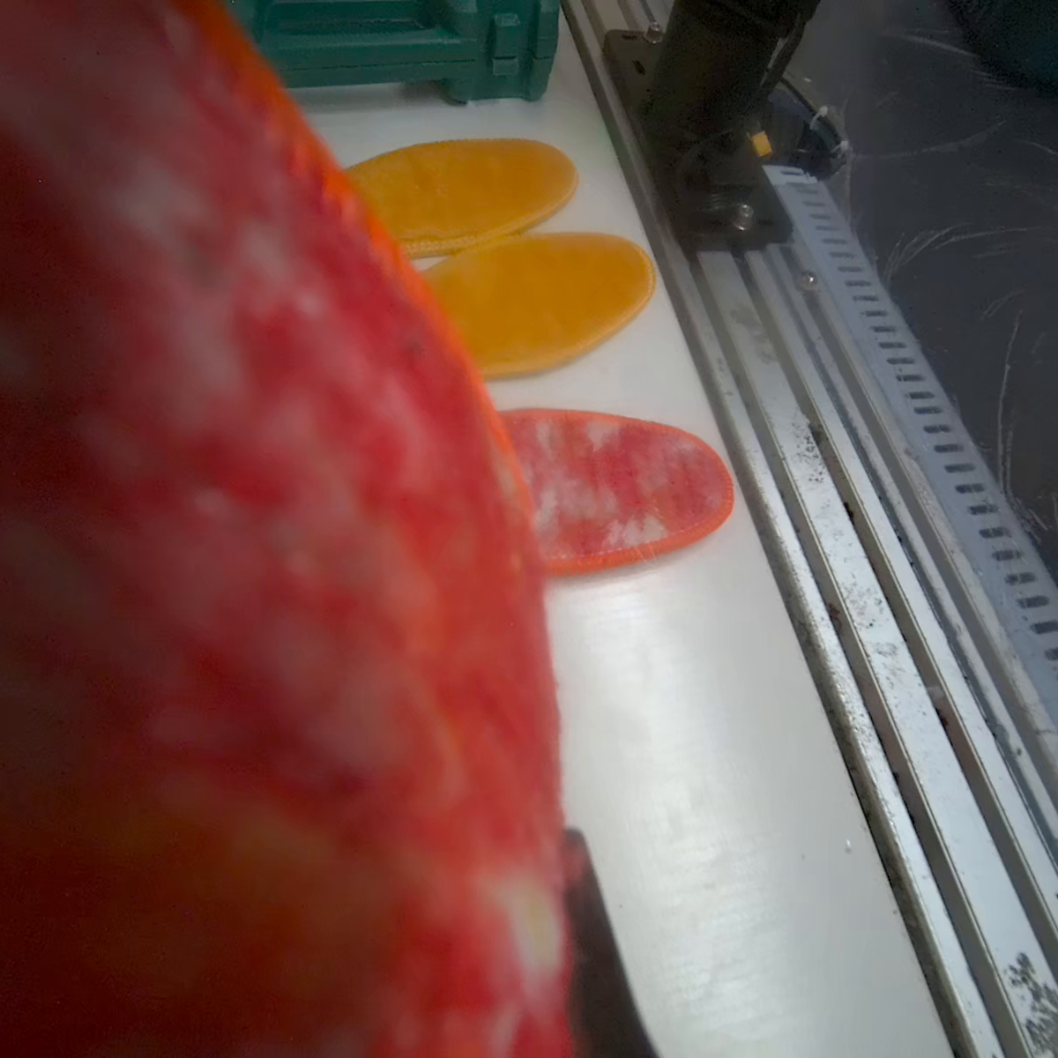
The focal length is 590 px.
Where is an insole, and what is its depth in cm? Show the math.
Position in the image: (630, 487)
Edges: (607, 415), (647, 558)
Size in pixels = √((647 − 607)² + (558 − 415)²) = 148 px
Physical size ≈ 6.6 cm
Depth = focal length × physical size / size in pixels = 590 × 6.6 / 148 = 26.3 cm
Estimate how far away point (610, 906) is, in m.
0.191
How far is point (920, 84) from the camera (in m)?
0.458
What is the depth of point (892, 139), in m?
0.416
